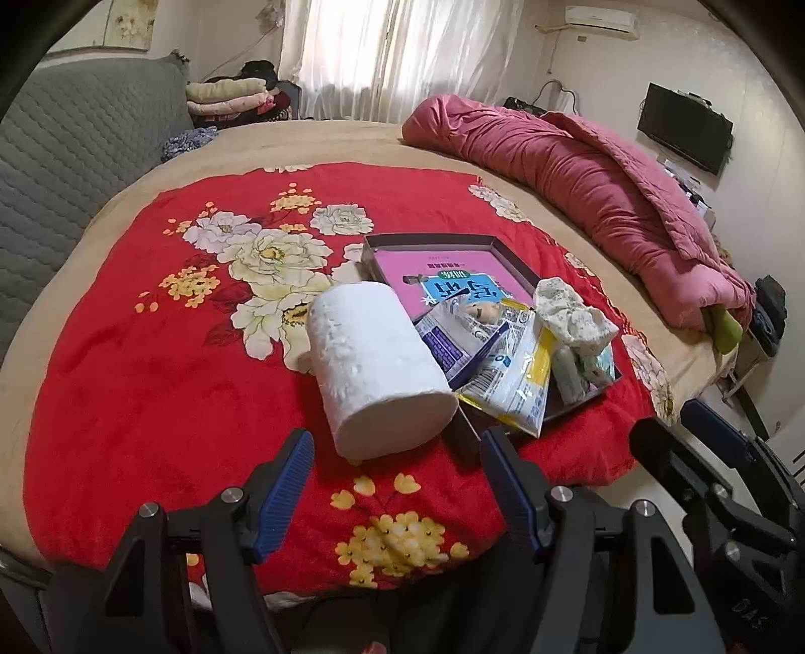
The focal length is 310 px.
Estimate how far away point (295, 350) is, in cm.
28.8
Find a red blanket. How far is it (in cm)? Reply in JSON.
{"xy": [177, 382], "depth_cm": 24.0}
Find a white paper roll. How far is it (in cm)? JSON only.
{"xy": [387, 396], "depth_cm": 18.4}
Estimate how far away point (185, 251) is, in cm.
37.9
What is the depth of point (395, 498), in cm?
21.4
